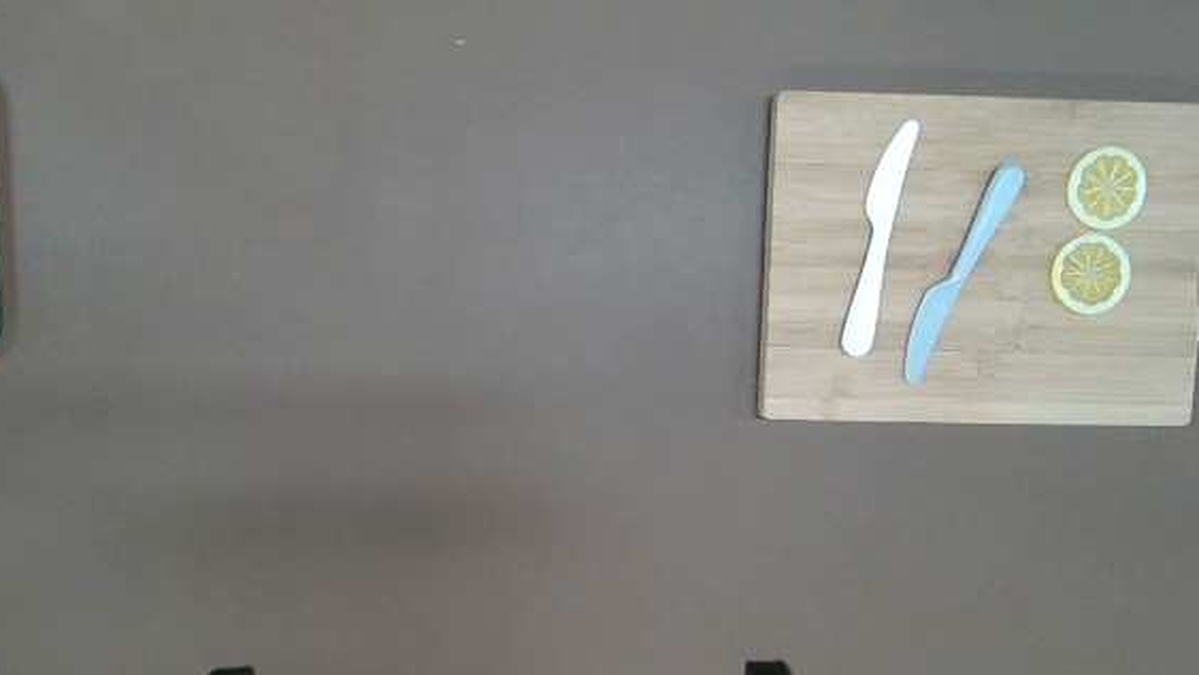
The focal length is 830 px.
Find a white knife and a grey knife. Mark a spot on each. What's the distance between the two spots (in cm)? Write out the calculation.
White knife: at (884, 188), depth ~ 59.5 cm
Grey knife: at (1004, 188), depth ~ 59.3 cm
Offset across the image ~ 8.7 cm
Depth offset = 59.5 - 59.3 = 0.2 cm
Distance = sqrt(offset across the image**2 + depth offset**2) = sqrt(8.7**2 + 0.2**2) = 8.7 cm
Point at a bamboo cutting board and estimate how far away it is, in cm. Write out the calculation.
Position in the image: (1016, 358)
Edge pixels: (985, 423), (996, 99)
Apparent span = sqrt((996 - 985)**2 + (423 - 99)**2) = 324 px
Physical span ~ 23.7 cm
Depth = focal length * physical span / apparent span = 830 * 23.7 / 324 = 60.7 cm
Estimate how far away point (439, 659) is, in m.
0.639
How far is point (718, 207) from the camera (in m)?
0.608
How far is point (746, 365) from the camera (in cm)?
62.0
